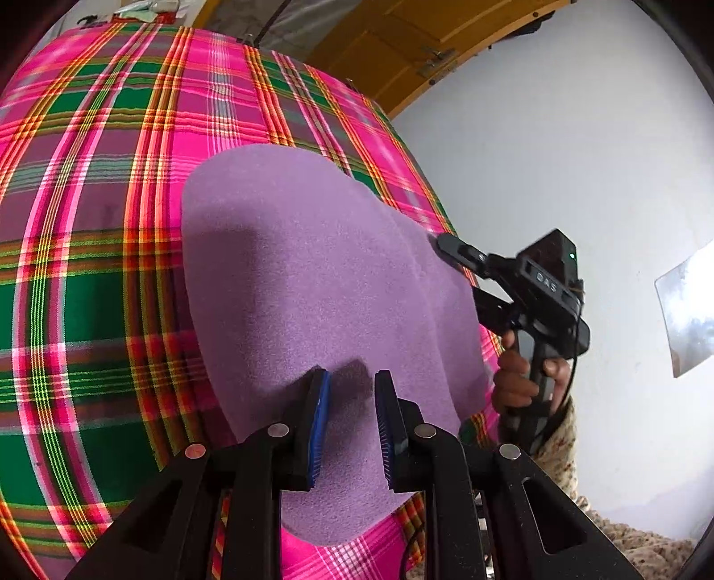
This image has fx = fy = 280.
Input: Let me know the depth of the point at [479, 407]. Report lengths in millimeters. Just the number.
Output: 211
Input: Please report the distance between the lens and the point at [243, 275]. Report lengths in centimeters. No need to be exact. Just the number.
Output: 11
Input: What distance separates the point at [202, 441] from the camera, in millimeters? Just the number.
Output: 108
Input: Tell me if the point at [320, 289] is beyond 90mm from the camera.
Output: Yes.
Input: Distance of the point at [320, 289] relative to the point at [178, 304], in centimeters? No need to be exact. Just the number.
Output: 8
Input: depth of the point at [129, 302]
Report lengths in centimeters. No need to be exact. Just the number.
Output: 11
